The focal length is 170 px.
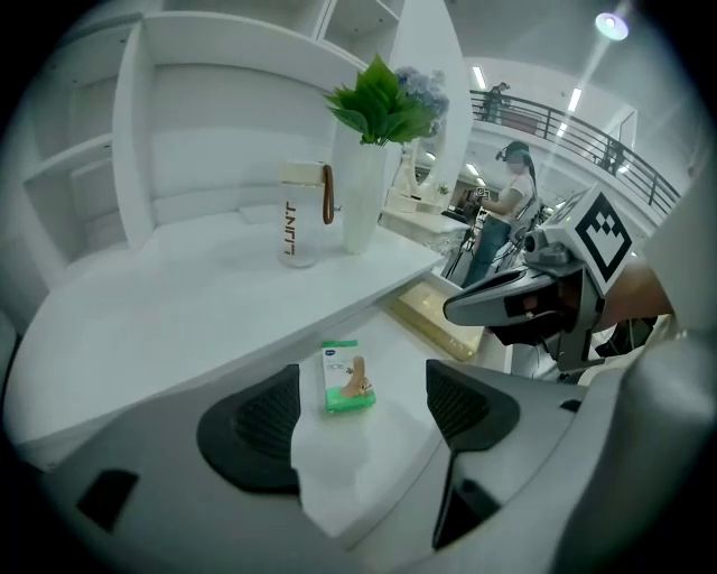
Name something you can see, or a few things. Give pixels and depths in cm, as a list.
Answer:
- packet (345, 378): 24.3 cm

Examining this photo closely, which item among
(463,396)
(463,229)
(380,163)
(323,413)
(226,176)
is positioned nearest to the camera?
(463,396)

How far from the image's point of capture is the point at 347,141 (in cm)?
58.5

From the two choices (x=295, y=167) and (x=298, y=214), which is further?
(x=298, y=214)

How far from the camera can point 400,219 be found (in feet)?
3.154

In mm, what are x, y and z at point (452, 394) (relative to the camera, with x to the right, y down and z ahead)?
(42, 51, 64)

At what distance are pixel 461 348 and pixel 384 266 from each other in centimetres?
23.7

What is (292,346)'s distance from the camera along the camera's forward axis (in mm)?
285

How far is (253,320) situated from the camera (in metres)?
0.170

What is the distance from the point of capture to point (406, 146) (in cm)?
94.3

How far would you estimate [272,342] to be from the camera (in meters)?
0.157

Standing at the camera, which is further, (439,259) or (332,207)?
(439,259)

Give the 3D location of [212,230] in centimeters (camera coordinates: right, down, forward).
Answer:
(-37.5, -13.8, 34.0)

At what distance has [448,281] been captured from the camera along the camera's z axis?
1.473ft

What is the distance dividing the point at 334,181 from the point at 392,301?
0.621m

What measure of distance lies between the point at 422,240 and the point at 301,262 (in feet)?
2.705

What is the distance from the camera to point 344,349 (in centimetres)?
28.6

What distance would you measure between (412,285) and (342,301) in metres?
0.288
